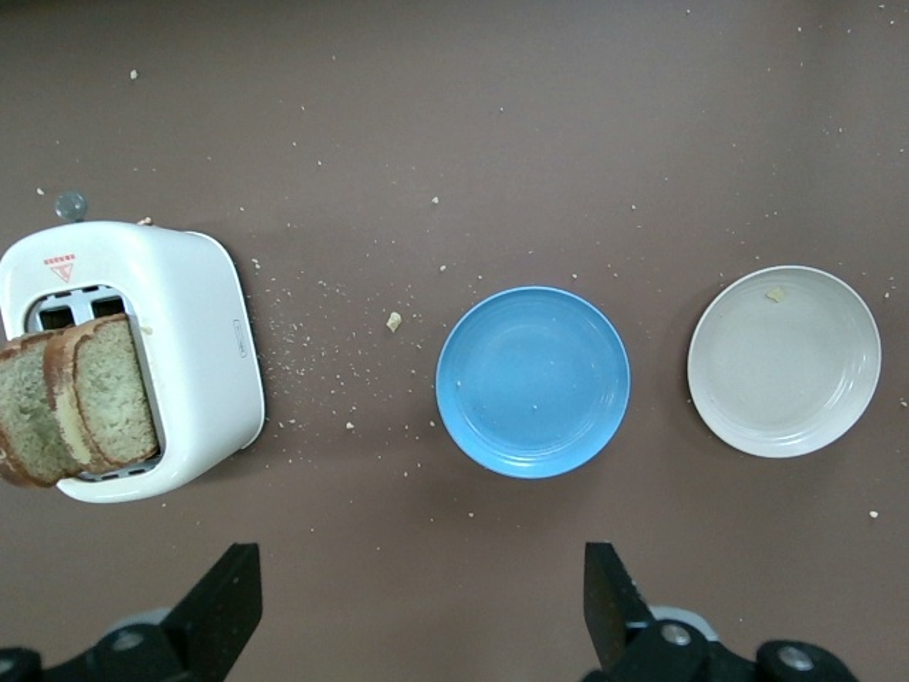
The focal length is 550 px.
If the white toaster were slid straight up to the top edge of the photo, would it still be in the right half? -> No
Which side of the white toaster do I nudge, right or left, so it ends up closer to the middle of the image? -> Left
